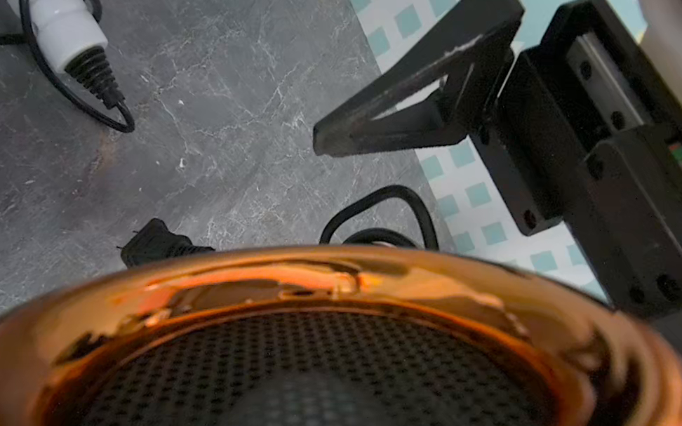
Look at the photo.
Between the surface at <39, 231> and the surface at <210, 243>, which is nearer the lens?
the surface at <39, 231>
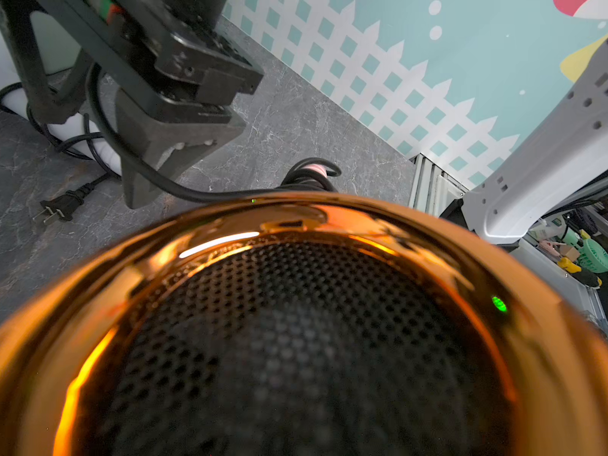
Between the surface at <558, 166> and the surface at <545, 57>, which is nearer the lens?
the surface at <558, 166>
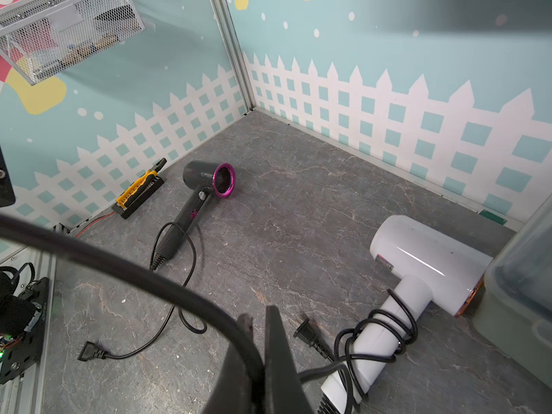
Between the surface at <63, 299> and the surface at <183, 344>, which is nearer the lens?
the surface at <183, 344>
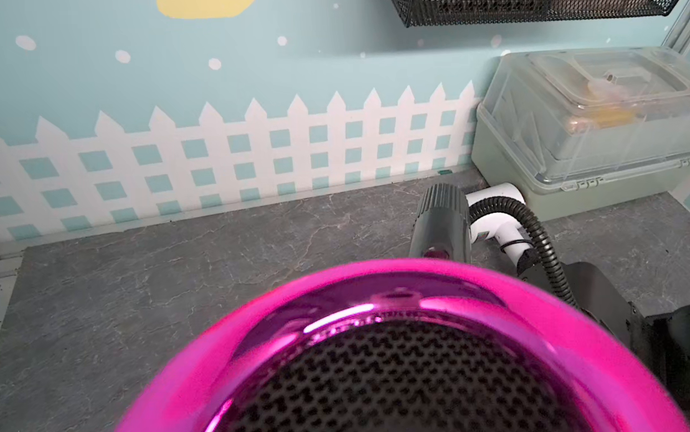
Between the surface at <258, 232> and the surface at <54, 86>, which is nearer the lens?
the surface at <54, 86>
